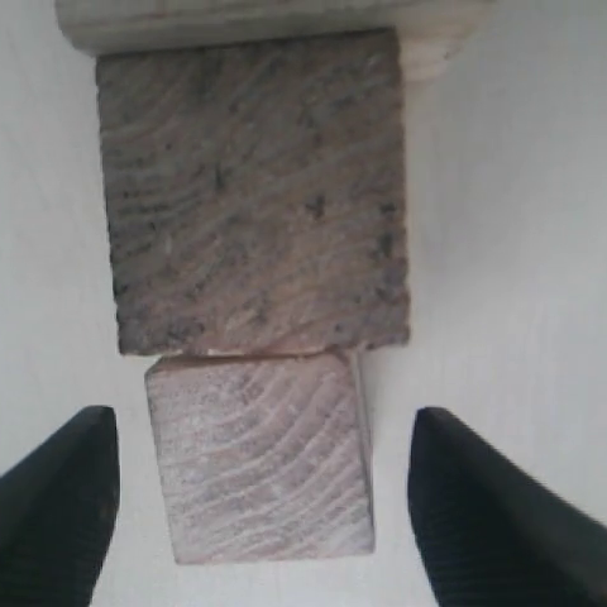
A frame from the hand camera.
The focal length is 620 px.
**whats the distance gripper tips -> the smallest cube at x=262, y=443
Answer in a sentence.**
The smallest cube at x=262, y=443 lies roughly 0.4 in from the fingertips.

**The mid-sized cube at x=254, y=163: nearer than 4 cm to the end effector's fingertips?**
No

